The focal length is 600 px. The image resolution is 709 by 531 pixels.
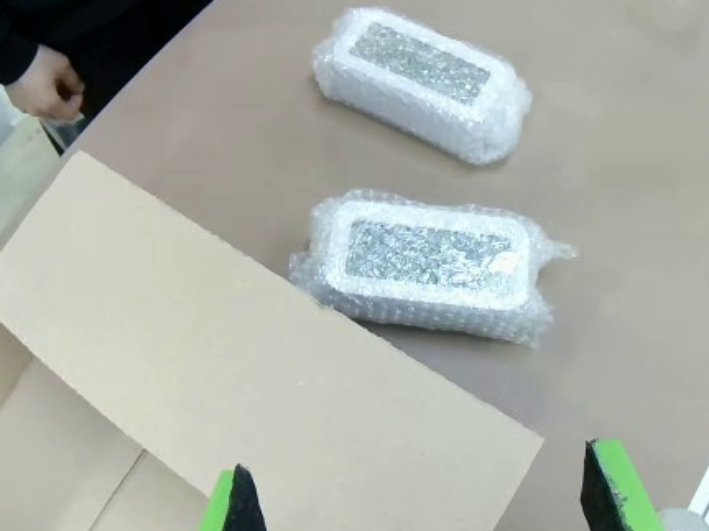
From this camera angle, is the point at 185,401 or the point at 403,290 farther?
the point at 403,290

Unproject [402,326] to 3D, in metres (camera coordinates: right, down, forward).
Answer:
(0.037, 0.048, 0.466)

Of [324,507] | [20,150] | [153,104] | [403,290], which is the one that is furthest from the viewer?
[20,150]

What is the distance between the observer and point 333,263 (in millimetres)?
426

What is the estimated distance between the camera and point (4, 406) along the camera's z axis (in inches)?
17.34

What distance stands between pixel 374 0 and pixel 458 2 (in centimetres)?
9.8

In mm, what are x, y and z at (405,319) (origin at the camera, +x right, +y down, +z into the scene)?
(37, 39, 427)

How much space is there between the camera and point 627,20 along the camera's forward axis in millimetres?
661

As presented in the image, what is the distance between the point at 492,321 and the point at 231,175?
255 mm

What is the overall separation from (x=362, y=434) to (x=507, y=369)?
0.605 ft

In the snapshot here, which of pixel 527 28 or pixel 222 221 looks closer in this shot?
pixel 222 221

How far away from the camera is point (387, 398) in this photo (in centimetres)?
33.0

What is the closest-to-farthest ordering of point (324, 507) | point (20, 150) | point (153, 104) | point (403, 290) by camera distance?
1. point (324, 507)
2. point (403, 290)
3. point (153, 104)
4. point (20, 150)

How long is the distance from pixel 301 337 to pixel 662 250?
0.38 m

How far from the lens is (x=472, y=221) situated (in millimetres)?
431

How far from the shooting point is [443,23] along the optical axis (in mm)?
615

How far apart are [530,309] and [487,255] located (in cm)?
5.2

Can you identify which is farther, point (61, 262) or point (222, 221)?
point (222, 221)

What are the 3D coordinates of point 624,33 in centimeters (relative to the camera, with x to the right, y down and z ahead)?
(33.0, -29.3, 65.1)

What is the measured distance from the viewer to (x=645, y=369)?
18.58 inches

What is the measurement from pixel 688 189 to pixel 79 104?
2.299ft

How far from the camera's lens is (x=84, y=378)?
32.0cm

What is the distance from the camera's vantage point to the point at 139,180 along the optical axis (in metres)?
0.50
